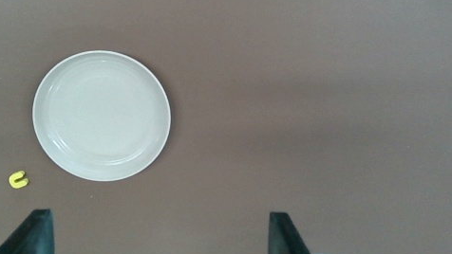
What's the spacing between the jaw tips and the plate located at (101, 109)? No need to be exact. 41 centimeters
